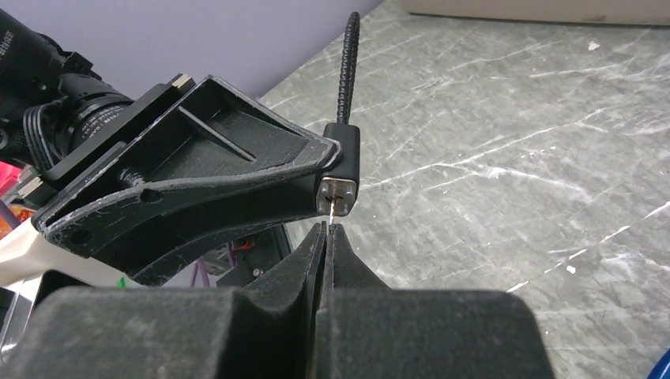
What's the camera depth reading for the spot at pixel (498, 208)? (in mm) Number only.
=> 360
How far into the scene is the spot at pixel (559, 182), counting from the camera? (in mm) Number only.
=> 342
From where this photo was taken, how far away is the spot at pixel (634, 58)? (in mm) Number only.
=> 358
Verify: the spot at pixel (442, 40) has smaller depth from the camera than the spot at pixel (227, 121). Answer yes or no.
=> No
